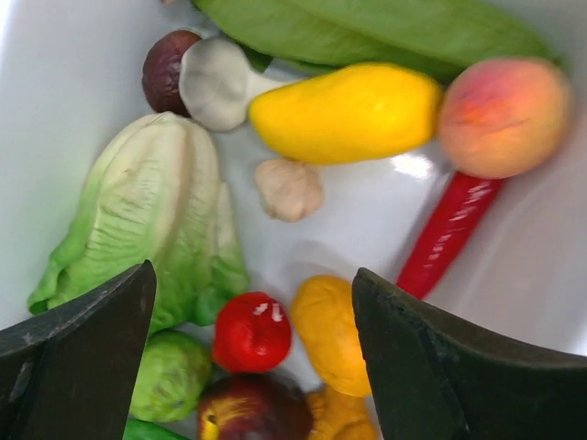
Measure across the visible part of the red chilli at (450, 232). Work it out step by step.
Physical size ≈ 2.9 cm
Endpoints: (428, 218), (467, 242)
Apparent size = sqrt((467 - 428)^2 + (242 - 218)^2) = 46 px
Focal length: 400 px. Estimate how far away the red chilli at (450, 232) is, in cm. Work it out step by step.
Distance from the camera = focal length * physical size / apparent size = 400 * 2.9 / 46 = 25.2 cm
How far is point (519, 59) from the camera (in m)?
0.199
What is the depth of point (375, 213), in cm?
29.3
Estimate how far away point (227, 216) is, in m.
0.300
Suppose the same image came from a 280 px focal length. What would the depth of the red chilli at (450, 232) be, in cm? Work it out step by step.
Distance from the camera = focal length * physical size / apparent size = 280 * 2.9 / 46 = 17.7 cm
